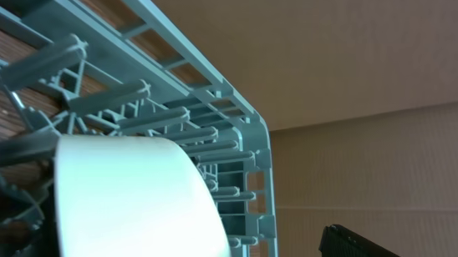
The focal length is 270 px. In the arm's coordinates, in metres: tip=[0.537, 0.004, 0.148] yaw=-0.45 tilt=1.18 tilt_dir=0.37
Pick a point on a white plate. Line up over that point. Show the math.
White plate: pixel (142, 236)
Where the gripper would land: (192, 238)
Error right in the picture ~ -0.023 m
Error up in the picture ~ 0.001 m
Picture right, in the arm's axes = (cos(yaw), sin(yaw)) = (cos(-0.45), sin(-0.45)) = (0.900, -0.435)
Picture up, in the arm's axes = (-sin(yaw), cos(yaw)) = (0.435, 0.900)
Move = error right * picture right + error up * picture up = -0.023 * (0.900, -0.435) + 0.001 * (0.435, 0.900) = (-0.020, 0.011) m
Goal = tip + move = (0.537, 0.004) + (-0.020, 0.011) = (0.517, 0.015) m
Distance to move = sqrt((-0.020)**2 + 0.011**2) = 0.023 m
Lined up before the move (within 0.02 m)? 0.023 >= 0.02, so no
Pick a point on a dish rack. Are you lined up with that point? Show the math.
Dish rack: pixel (129, 89)
Where the gripper would land: (192, 238)
Error right in the picture ~ 0.029 m (measured parallel to the ground, though from here the point appears left of the landing spot)
Error up in the picture ~ 0.091 m
Picture right, in the arm's axes = (cos(yaw), sin(yaw)) = (cos(-0.45), sin(-0.45)) = (0.900, -0.435)
Picture up, in the arm's axes = (-sin(yaw), cos(yaw)) = (0.435, 0.900)
Move = error right * picture right + error up * picture up = 0.029 * (0.900, -0.435) + 0.091 * (0.435, 0.900) = (0.066, 0.069) m
Goal = tip + move = (0.537, 0.004) + (0.066, 0.069) = (0.603, 0.073) m
Distance to move = sqrt(0.066**2 + 0.069**2) = 0.095 m
Lined up (within 0.02 m)? 0.095 >= 0.02, so no
